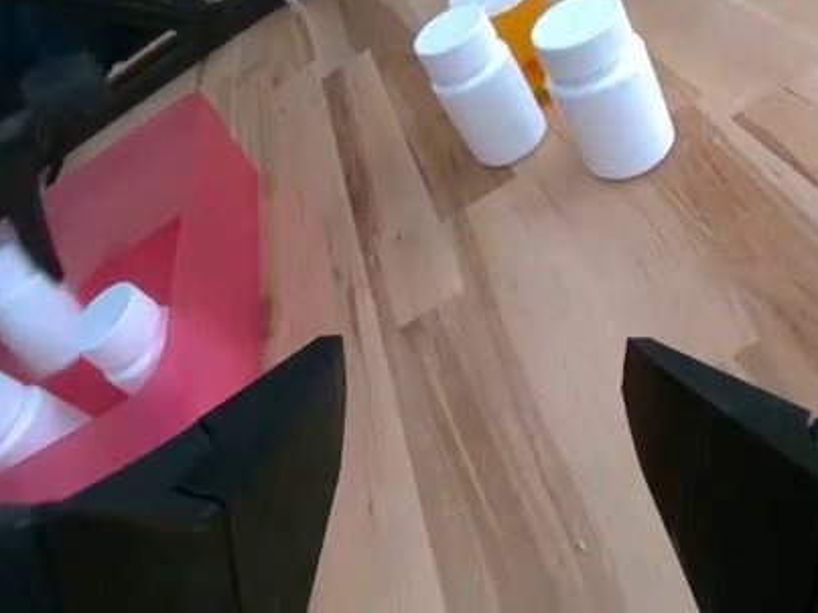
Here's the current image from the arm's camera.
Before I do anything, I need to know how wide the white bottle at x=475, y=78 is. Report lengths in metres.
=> 0.037
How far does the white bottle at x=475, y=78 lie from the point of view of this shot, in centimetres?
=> 29.9
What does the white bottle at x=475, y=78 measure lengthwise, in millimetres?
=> 77
